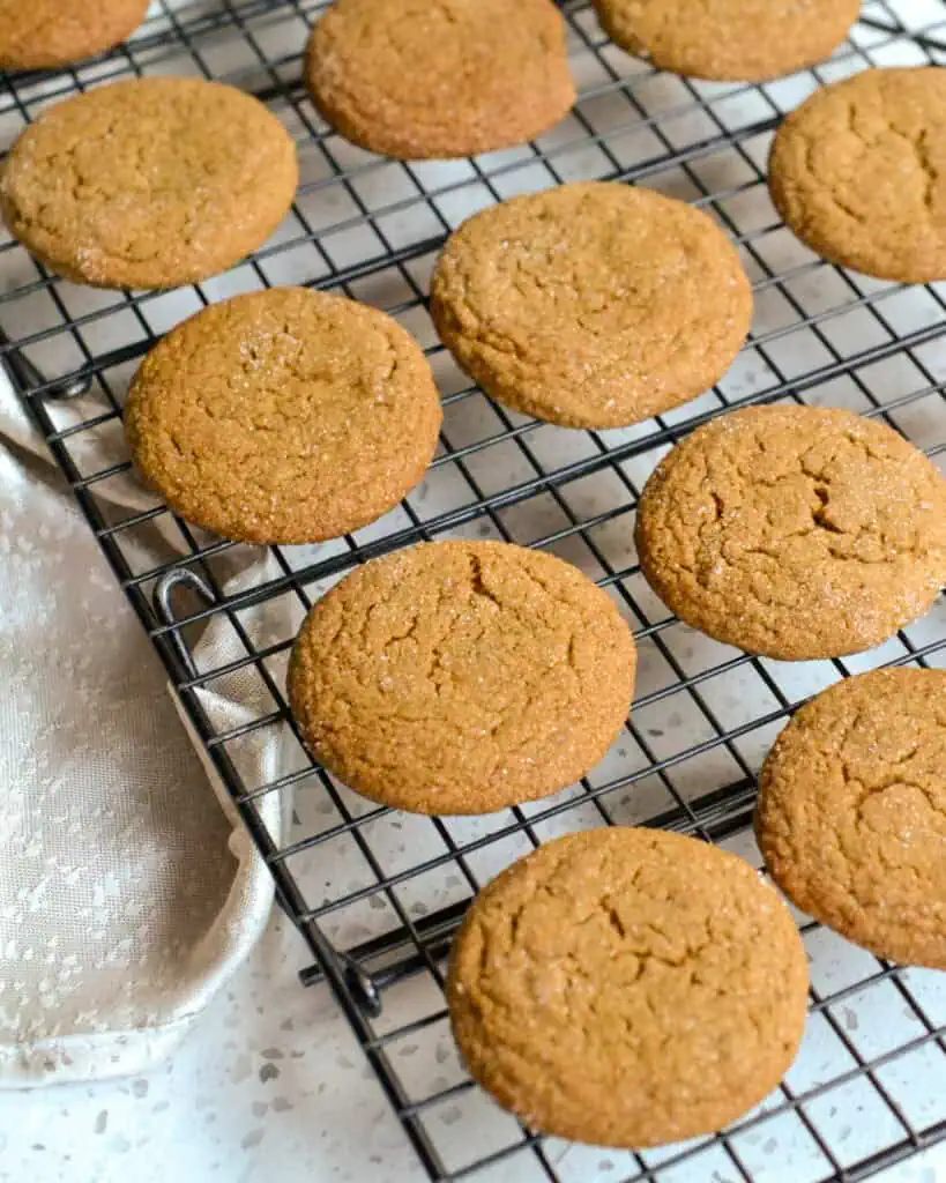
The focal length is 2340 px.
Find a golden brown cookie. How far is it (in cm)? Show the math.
Pixel: (628, 988)
Endpoints: (447, 991), (805, 984)
Size in pixels = sqrt((805 - 447)^2 + (991 - 984)^2) = 358 px
True size ≈ 7.4 cm
Depth = focal length * true size / size in pixels = 2340 * 7.4 / 358 = 48.4 cm
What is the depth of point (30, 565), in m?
0.595
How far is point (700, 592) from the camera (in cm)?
54.1
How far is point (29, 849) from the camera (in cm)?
55.3
